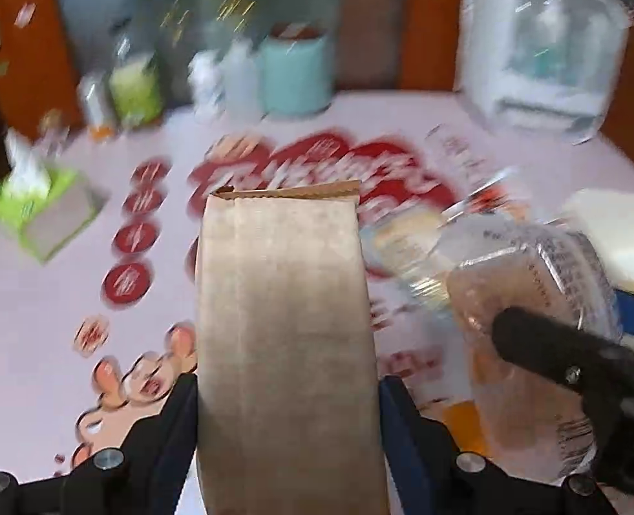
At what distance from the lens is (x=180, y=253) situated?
39.4 centimetres

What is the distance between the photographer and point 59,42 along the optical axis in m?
0.503

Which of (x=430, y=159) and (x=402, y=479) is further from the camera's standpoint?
(x=430, y=159)

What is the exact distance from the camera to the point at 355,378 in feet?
0.367

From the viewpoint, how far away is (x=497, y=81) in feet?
1.740

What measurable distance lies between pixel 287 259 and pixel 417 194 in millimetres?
378

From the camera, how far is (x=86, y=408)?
270mm

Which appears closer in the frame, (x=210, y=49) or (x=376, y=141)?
(x=376, y=141)

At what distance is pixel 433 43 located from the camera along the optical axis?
64.8cm

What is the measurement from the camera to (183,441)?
87 mm

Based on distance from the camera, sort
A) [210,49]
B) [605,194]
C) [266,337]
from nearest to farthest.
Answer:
[266,337], [605,194], [210,49]

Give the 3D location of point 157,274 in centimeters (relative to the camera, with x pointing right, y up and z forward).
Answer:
(-15.9, -1.6, 37.5)

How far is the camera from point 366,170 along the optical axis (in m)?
0.504

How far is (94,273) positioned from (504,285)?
38.9cm

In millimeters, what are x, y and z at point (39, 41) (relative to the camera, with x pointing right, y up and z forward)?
(-468, 392, 490)

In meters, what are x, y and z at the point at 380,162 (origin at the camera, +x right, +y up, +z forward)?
(0.086, 0.128, 0.520)

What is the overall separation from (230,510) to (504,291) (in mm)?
113

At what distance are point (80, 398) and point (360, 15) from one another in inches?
28.15

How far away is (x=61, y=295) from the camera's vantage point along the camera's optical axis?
0.352 m

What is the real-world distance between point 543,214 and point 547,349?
0.429 metres

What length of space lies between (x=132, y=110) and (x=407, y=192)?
43.4 centimetres

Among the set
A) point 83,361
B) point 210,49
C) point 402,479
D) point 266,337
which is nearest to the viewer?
point 402,479
